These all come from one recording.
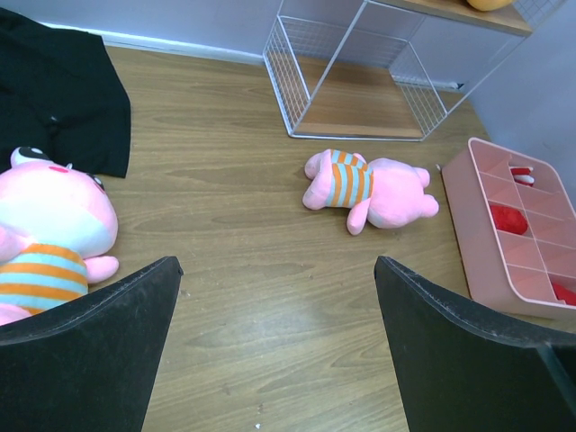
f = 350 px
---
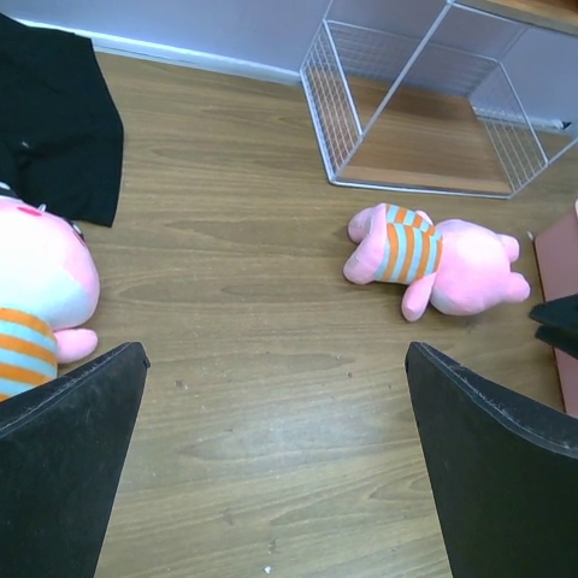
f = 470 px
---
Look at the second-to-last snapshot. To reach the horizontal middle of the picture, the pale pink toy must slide right.
